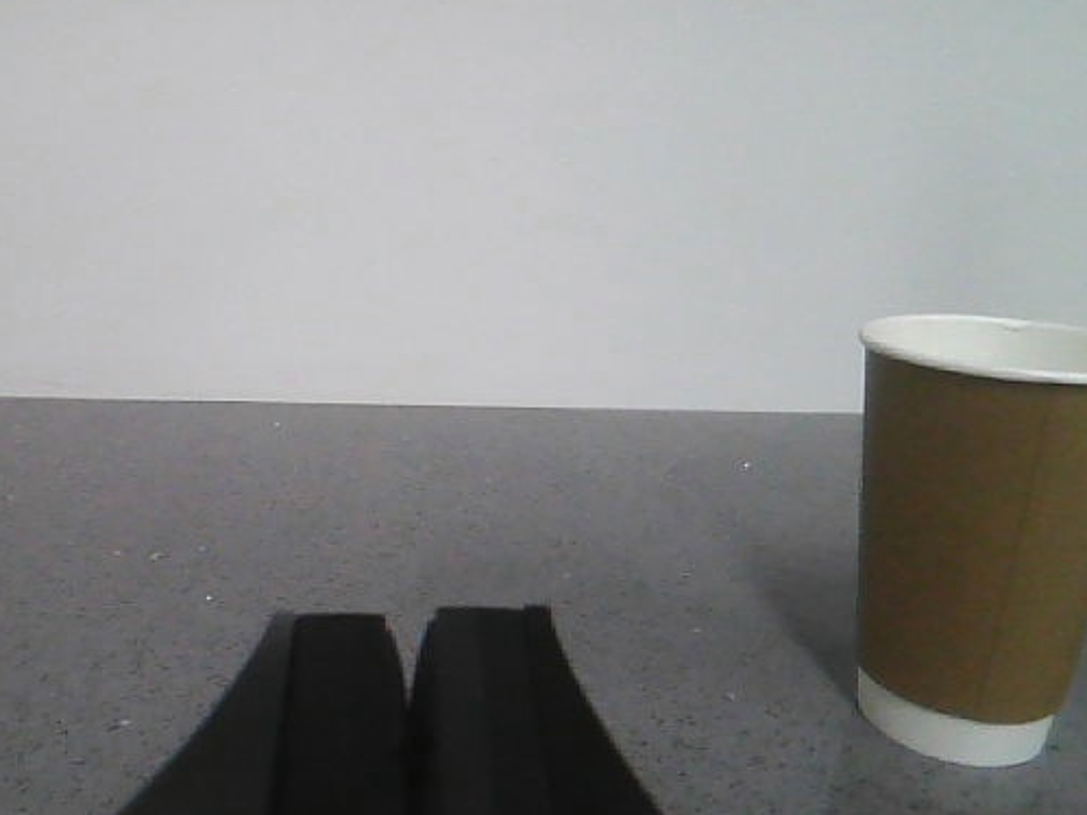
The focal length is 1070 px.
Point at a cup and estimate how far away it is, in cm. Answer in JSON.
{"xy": [996, 419], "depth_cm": 30.6}
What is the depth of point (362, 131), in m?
0.70
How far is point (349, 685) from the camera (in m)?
0.10
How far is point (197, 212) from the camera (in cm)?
71.8
